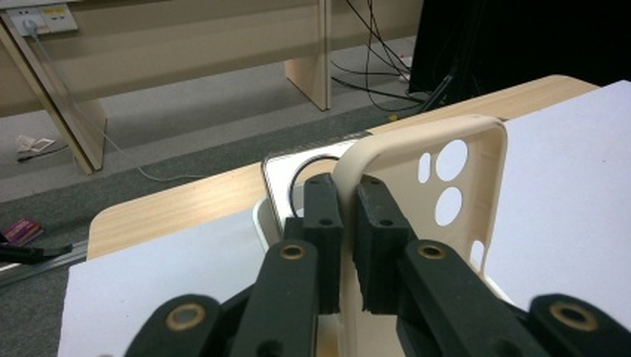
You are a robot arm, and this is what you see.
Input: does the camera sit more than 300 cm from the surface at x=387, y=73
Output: No.
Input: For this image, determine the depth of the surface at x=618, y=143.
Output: Around 39.8 cm.
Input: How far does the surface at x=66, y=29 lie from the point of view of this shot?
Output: Somewhere near 116.2 cm.
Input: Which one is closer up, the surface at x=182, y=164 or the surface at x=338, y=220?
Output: That's the surface at x=338, y=220.
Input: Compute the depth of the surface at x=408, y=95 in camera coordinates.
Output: 190.0 cm.
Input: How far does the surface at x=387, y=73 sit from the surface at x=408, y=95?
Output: About 38.4 cm apart.
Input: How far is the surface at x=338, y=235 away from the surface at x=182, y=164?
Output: My estimate is 159.6 cm.
